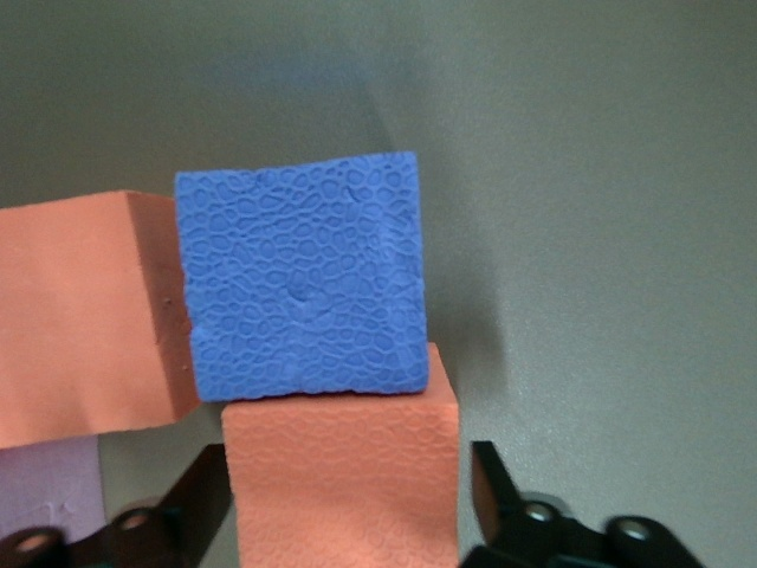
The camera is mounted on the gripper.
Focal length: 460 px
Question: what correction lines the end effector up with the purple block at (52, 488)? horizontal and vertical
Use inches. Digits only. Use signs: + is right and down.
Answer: (-4.1, +0.4)

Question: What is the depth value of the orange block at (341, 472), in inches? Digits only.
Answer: 4.4

